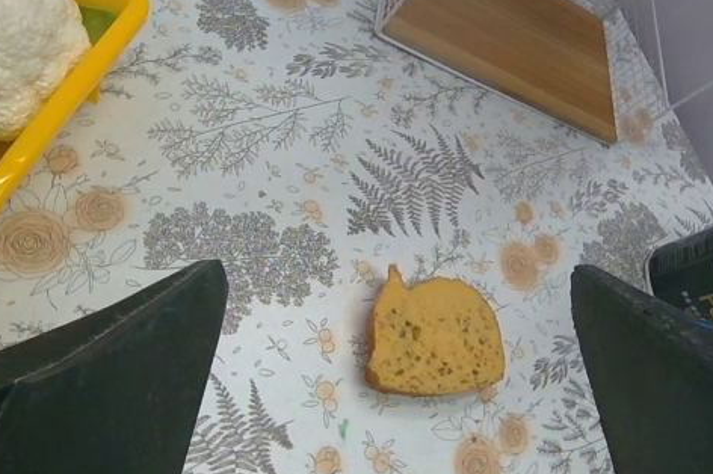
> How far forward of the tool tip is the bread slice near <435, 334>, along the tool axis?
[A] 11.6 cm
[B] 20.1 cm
A
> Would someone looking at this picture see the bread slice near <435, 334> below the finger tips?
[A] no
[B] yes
B
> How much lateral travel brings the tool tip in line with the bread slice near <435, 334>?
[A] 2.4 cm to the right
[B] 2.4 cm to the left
A
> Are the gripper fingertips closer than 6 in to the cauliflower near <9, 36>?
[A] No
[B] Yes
A
